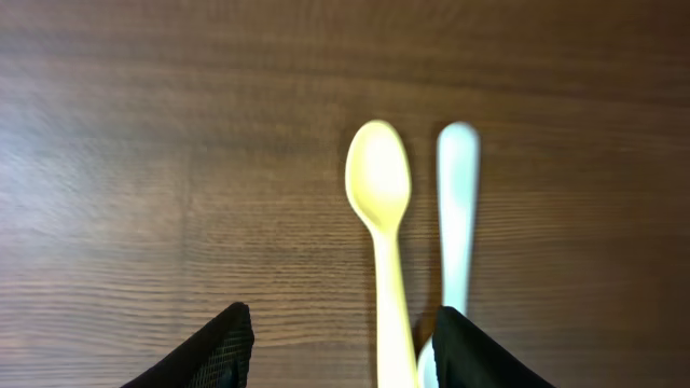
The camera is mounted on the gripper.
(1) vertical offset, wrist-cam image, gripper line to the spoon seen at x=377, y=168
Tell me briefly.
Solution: Looks like 0.9 cm up.
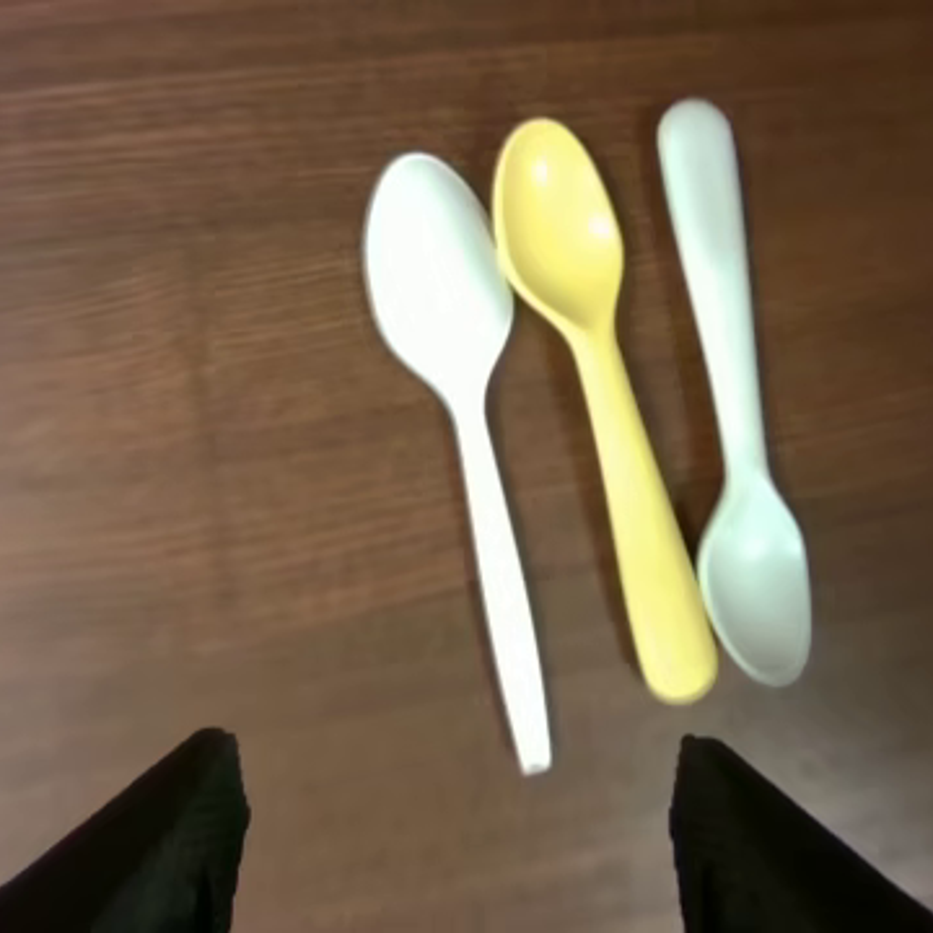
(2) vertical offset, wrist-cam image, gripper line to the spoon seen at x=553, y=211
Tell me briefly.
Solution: Looks like 4.0 cm up.
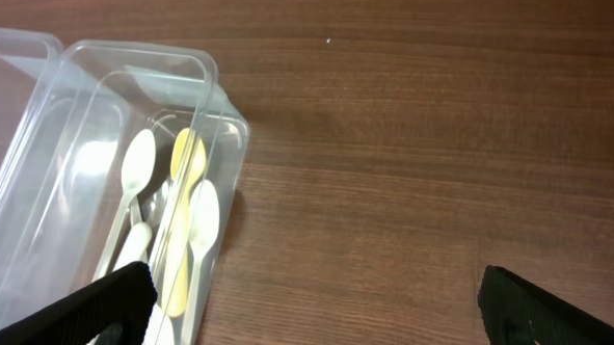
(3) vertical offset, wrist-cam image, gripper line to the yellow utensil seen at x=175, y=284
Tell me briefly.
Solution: Looks like 13.9 cm down.
